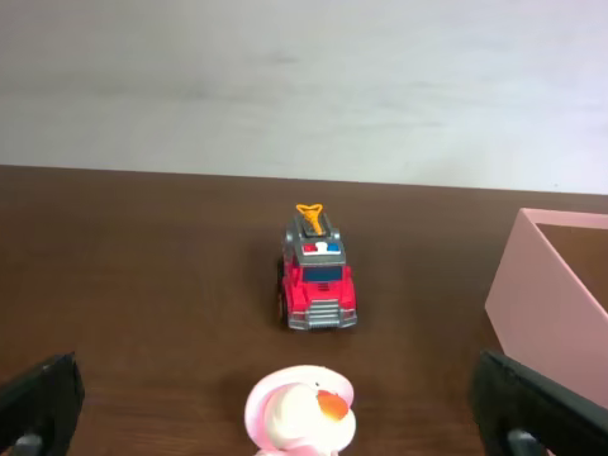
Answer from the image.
> Tell me how far it is between the spot at column 468, row 167 and the spot at column 275, row 436. Report lengths in meters. Leave out the unit.
0.506
> What's the depth of the spot at column 275, row 436 in this frame, in meters? Leave out the unit.
0.229
> Estimate how far from the lens the spot at column 584, row 343 is. Report lengths in meters. Leave out the unit.
0.245
> what is distance of the spot at column 468, row 167 to the camera
Report lengths in meters. Leave out the unit.
0.615
> Depth of the spot at column 398, row 70 from the viewer, in meters? Leave out the unit.
0.551
> i need the depth for the spot at column 99, row 57
Report lengths in meters. Leave out the unit.
0.550
